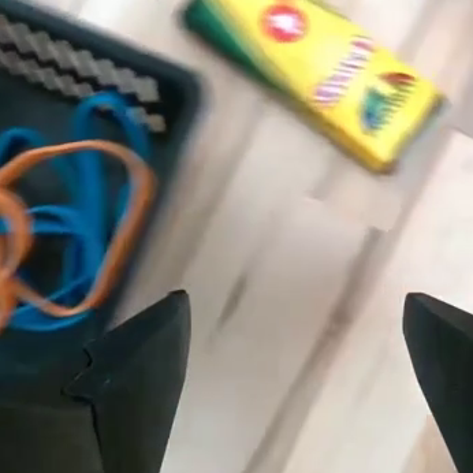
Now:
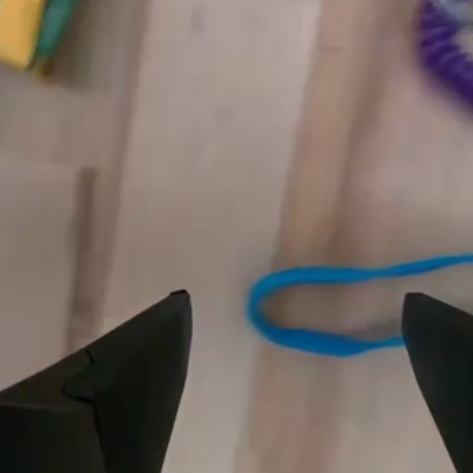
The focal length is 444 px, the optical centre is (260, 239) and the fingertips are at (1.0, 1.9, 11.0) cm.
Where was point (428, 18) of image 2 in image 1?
out of view
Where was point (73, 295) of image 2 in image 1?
[336, 307]
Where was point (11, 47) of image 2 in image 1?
[379, 151]
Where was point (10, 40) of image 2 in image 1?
[381, 147]
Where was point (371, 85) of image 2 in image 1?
out of view
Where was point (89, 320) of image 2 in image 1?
[341, 328]
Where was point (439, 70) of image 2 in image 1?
out of view
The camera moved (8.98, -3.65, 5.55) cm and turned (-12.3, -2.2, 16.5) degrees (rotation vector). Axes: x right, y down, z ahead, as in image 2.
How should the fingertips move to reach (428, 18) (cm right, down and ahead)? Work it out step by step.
Match in image 1: out of view, so can't triangulate
Estimated depth ≈ 10.2 cm
Right of the camera = (x - centre x) * depth / focal length = (428 - 260) * 10.2 / 444 = 3.9 cm
Down from the camera = (y - centre y) * depth / focal length = (18 - 239) * 10.2 / 444 = -5.1 cm
From the fingertips = (right, down, depth) - fingertips = (3.9, -5.1, 10.2) - (1.0, 1.9, 11.0) = (2.9, -7.0, -0.8) cm
Between the fingers? no
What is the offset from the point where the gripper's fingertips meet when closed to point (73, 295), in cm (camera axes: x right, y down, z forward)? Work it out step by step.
Match in image 1: (336, 307)
Lens distortion: small
With the camera's turn undone = (336, 307) rotated by (12.3, 2.2, -16.5) degrees = (356, 186)
Parallax in x = 356 - 73 = 283 px
Pixels from centre = 356 - 260 = 96 px
Depth = (focal length * move right - pixels from centre * move ahead) / parallax = (444 * 8.98 - 96 * 5.55) / 283 = (3987.12 - 532.8) / 283 = 3454.32 / 283 = 12.2 cm
Right of the camera = (x - centre x) * depth / focal length = (73 - 260) * 12.2 / 444 = -5.1 cm
Down from the camera = (y - centre y) * depth / focal length = (295 - 239) * 12.2 / 444 = 1.5 cm
From the fingertips = (right, down, depth) - fingertips = (-5.1, 1.5, 12.2) - (1.0, 1.9, 11.0) = (-6.1, -0.4, 1.2) cm
Between the fingers? no
